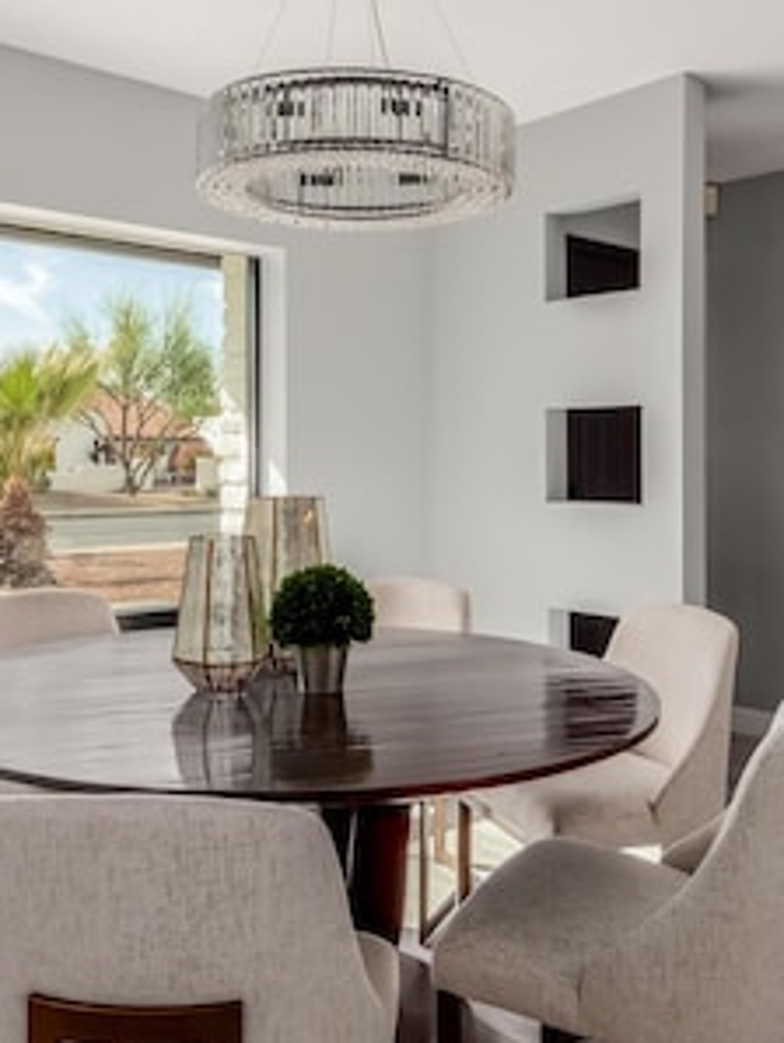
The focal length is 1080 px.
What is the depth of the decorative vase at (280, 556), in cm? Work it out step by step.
Opposite edges: (274, 494), (287, 670)
Actual size ≈ 36.0 cm
Size in the image = sqrt((287 - 274)^2 + (670 - 494)^2) = 176 px
Distance from the camera = focal length * actual size / size in the image = 1080 * 36.0 / 176 = 220.9 cm
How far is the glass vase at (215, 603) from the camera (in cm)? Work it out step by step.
Opposite edges: (220, 532), (220, 693)
Actual size ≈ 29.5 cm
Size in the image = 693 - 532 = 161 px
Distance from the camera = focal length * actual size / size in the image = 1080 * 29.5 / 161 = 197.9 cm
